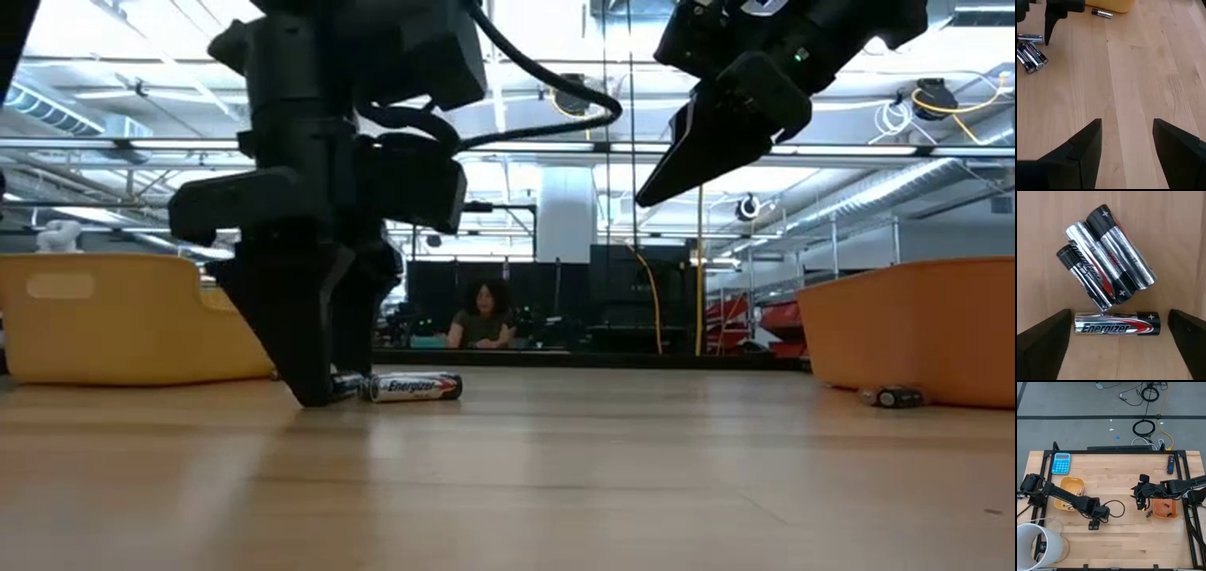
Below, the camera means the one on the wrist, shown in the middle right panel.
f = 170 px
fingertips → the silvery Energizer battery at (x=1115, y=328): 0.017 m
